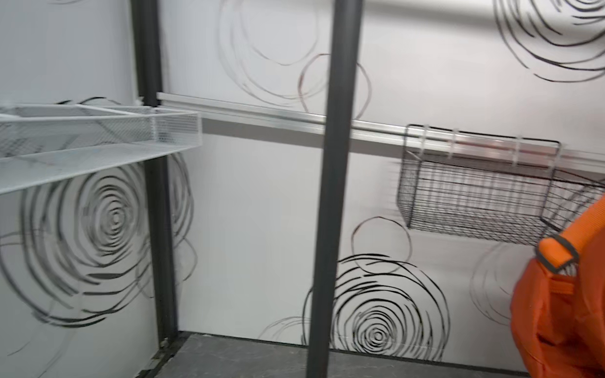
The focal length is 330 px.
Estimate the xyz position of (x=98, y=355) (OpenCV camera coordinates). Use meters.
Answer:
(-0.310, 0.245, 0.541)

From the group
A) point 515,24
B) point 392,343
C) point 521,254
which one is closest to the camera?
point 515,24

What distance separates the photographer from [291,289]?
678mm

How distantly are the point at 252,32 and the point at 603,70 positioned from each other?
58.3cm

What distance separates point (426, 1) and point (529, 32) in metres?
0.173

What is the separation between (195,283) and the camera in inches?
28.09

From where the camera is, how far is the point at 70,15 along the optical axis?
0.480 m

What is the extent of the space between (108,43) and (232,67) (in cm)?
16.9

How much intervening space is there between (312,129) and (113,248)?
14.33 inches

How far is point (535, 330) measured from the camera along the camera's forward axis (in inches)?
11.09

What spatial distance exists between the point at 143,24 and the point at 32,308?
405 mm

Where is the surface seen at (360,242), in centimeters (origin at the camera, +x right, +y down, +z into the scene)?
(11.9, 10.3, 63.9)

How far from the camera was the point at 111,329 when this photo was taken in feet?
1.868

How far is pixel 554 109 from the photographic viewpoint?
0.516 meters

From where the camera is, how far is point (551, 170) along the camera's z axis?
50.6 cm

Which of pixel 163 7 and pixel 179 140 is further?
pixel 163 7

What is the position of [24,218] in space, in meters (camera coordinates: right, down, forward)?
(-0.310, 0.036, 0.431)

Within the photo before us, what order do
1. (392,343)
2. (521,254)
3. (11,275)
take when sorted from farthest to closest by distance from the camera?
(392,343) → (521,254) → (11,275)

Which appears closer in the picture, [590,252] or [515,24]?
[590,252]

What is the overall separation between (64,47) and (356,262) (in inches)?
20.60

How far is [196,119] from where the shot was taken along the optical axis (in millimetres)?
572

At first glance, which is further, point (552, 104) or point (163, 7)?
point (163, 7)

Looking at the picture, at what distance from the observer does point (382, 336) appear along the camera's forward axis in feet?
2.160
